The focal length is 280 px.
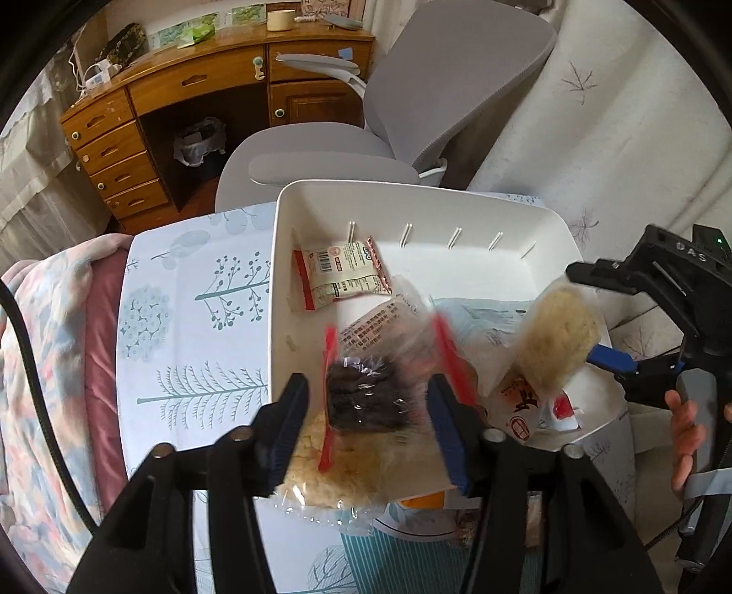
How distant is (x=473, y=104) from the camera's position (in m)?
0.315

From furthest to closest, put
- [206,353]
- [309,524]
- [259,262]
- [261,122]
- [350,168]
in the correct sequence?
1. [261,122]
2. [350,168]
3. [259,262]
4. [206,353]
5. [309,524]

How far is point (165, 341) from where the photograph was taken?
23.1 centimetres

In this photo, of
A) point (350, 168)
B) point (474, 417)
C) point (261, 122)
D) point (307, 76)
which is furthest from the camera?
point (261, 122)

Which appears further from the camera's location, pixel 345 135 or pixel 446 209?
pixel 345 135

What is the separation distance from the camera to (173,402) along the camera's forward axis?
0.210m

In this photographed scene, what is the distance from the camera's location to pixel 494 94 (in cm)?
28.1

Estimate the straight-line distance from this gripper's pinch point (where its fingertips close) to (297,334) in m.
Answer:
0.123

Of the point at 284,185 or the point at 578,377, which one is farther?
the point at 284,185

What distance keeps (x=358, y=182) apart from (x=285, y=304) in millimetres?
121

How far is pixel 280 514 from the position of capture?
18.9 centimetres

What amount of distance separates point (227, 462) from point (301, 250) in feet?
0.779

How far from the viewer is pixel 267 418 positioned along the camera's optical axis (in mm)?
88

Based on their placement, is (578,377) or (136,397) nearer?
(136,397)

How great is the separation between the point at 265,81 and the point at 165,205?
735mm

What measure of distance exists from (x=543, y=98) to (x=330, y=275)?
1.272 feet

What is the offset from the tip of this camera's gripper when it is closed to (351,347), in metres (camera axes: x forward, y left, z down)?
(0.085, 0.010, -0.006)

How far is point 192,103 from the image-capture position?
0.884 metres

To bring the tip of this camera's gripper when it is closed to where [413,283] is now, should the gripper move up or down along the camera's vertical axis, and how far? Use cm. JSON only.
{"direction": "up", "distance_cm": 6.3}

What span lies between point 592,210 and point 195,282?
555 mm

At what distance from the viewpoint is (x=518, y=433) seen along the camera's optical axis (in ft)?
0.608

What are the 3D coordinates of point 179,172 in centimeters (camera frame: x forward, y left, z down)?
(99.2, 86.2, -64.1)

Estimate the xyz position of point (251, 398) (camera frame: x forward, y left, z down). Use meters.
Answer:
(0.227, 0.100, 0.078)

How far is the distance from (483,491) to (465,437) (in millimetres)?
19

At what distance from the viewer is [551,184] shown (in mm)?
377

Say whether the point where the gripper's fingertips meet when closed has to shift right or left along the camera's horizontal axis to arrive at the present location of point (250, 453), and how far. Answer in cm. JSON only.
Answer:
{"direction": "left", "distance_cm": 3.4}

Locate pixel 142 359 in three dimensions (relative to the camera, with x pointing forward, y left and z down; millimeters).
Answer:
(219, 226, 51)
